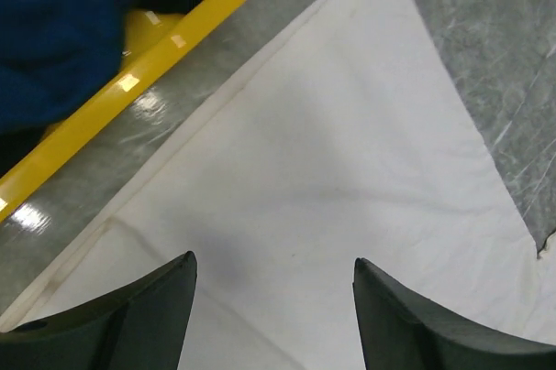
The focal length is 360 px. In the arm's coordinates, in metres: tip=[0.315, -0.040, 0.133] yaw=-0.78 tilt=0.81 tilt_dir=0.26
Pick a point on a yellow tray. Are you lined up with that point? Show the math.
Yellow tray: at (61, 146)
Spot straight below the gripper: (200, 215)
Offset right in the image: about -0.077 m
Offset up in the image: about 0.048 m
Image right, in the arm's axes = (cos(yaw), sin(yaw)) = (cos(-0.78), sin(-0.78)) = (0.711, -0.703)
Image up, in the arm's axes = (-sin(yaw), cos(yaw)) = (0.703, 0.711)
Move = offset right * image right + offset up * image up = -0.077 * (0.711, -0.703) + 0.048 * (0.703, 0.711) = (-0.021, 0.088) m
Target = tip + move = (0.315, -0.040) + (-0.021, 0.088) = (0.294, 0.048) m
Distance to move = sqrt((-0.021)^2 + 0.088^2) = 0.090 m
Lined up (within 0.02 m)? 0.090 >= 0.02, so no
